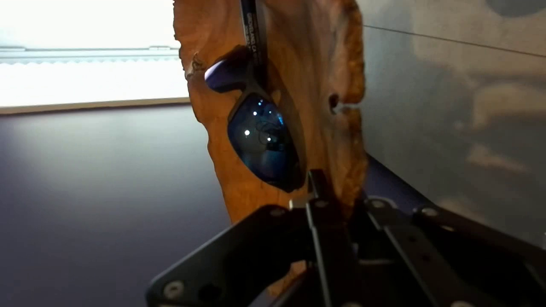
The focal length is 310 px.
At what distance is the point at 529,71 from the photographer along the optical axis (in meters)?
0.33

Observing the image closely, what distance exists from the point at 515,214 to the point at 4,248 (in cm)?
69.1

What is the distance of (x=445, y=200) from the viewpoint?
0.47m

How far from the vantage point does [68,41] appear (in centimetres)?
151.6

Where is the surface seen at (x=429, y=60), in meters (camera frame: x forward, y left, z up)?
(0.448, -0.221, 0.135)

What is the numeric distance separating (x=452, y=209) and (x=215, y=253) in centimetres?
46.2

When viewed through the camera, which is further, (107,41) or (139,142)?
(107,41)

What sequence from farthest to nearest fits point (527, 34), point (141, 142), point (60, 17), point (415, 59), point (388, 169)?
point (60, 17) → point (141, 142) → point (388, 169) → point (415, 59) → point (527, 34)

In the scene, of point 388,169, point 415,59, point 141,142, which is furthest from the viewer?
point 141,142

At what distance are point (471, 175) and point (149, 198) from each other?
1.697 feet

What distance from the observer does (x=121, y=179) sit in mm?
625

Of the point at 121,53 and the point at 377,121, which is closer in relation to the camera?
the point at 377,121

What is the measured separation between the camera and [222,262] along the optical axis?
93 mm

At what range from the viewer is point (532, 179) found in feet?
1.14

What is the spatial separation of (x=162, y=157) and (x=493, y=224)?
2.010ft

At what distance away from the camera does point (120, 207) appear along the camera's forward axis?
55.0 centimetres

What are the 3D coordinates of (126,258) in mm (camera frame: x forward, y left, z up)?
(449, 212, -149)

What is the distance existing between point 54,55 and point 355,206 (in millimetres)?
1825

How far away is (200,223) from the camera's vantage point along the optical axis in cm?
51.3

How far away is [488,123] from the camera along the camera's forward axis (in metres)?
0.38

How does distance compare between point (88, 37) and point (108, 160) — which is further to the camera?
point (88, 37)

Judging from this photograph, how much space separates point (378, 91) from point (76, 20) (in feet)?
5.06

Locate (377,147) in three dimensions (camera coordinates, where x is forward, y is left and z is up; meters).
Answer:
(0.607, -0.199, 0.015)
